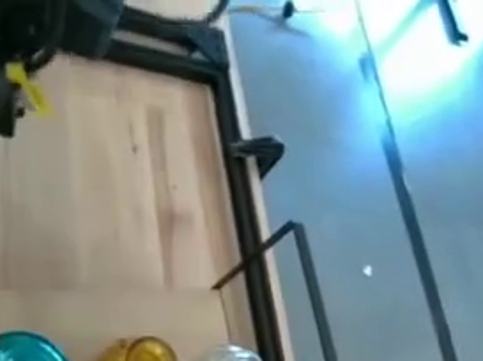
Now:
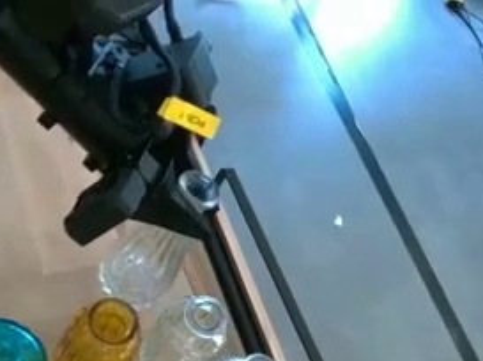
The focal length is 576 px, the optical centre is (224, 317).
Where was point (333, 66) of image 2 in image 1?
[391, 114]
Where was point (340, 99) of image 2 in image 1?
[392, 149]
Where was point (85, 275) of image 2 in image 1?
[128, 304]
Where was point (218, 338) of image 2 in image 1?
out of view
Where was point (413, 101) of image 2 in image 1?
[463, 166]
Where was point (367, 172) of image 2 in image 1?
[405, 227]
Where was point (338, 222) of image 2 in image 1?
[368, 271]
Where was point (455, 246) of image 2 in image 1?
[478, 319]
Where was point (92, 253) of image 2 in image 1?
[133, 273]
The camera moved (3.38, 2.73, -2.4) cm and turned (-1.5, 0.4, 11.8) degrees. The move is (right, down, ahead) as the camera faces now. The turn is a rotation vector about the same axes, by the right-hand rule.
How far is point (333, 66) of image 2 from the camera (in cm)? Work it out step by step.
In image 1: (391, 114)
Lens distortion: small
Corrected for the turn = (391, 114) rotated by (1.5, -0.4, -11.8) degrees = (341, 68)
Shift in x = 341 − 333 = 8 px, too small to triangulate
Depth ≈ 235.2 cm
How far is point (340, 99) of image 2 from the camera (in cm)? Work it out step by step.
In image 1: (392, 149)
Lens distortion: small
Corrected for the turn = (392, 149) rotated by (1.5, -0.4, -11.8) degrees = (349, 102)
Shift in x = 349 − 340 = 9 px, too small to triangulate
Depth ≈ 227.2 cm
